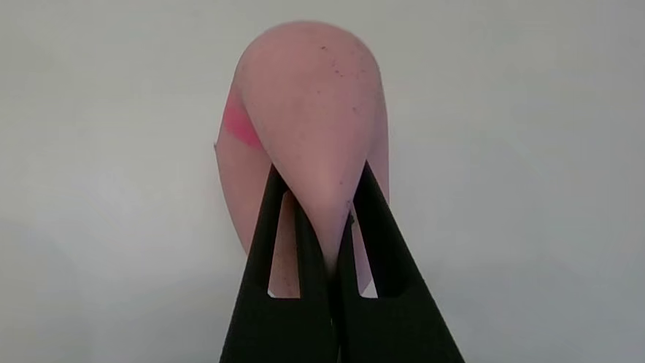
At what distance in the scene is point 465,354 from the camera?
170 millimetres

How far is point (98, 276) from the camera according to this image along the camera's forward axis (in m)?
0.15

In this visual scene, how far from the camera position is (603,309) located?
0.18 metres

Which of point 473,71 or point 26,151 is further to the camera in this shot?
point 473,71

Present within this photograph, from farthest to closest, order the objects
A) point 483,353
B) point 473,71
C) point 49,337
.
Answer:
1. point 473,71
2. point 483,353
3. point 49,337

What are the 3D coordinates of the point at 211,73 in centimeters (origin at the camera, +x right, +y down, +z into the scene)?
(-4.2, -4.1, 17.4)

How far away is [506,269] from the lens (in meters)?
0.18

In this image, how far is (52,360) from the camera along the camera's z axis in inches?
5.74

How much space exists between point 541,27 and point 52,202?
0.20 meters

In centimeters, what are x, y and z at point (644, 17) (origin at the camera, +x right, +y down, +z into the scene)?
(13.4, -6.9, 21.1)

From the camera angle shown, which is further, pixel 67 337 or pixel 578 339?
pixel 578 339

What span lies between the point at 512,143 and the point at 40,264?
0.583 ft

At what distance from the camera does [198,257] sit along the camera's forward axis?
16.0 cm

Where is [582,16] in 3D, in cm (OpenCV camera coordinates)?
(10.7, -6.9, 20.6)

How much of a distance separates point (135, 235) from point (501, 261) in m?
0.13

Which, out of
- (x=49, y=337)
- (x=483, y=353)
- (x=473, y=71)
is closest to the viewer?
(x=49, y=337)

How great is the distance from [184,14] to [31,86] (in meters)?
0.06

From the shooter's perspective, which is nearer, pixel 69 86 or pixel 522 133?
pixel 69 86

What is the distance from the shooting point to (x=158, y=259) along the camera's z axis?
15.8 cm

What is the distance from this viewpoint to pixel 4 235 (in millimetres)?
150

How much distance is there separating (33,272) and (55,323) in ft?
0.06

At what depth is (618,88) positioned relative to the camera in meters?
0.20

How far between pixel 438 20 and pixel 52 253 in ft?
0.56
